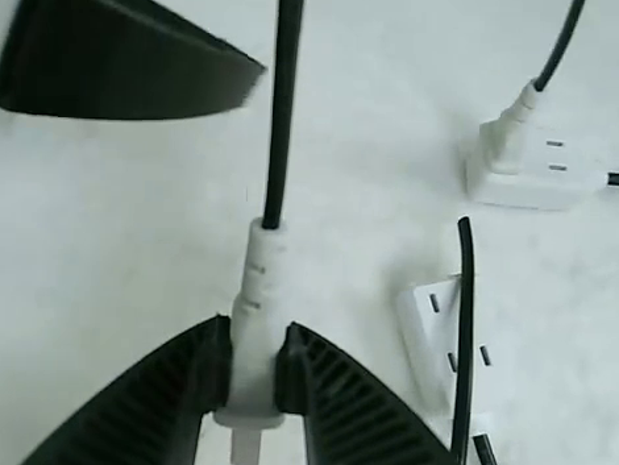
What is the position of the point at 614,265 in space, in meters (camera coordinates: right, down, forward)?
(0.127, 0.014, 0.264)

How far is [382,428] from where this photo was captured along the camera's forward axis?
0.323 ft

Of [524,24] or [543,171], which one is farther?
[524,24]

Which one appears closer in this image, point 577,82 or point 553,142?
point 553,142

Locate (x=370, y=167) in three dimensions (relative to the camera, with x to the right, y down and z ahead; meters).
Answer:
(0.028, -0.029, 0.277)

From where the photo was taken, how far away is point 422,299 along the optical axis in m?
0.227

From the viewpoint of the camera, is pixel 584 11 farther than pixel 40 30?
Yes

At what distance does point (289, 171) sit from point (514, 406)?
13.4cm

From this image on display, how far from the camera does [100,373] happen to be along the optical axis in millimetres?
219

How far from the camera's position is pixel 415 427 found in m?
0.098

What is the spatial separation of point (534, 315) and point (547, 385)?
0.028 m

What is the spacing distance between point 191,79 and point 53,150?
175 millimetres

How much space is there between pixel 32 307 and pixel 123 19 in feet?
0.534

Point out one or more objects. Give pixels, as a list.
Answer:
- black cord (282, 81)

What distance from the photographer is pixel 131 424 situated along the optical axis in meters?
0.096

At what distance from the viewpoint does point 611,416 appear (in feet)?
0.758

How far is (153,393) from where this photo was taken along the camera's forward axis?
10.5cm

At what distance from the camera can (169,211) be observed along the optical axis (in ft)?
0.847
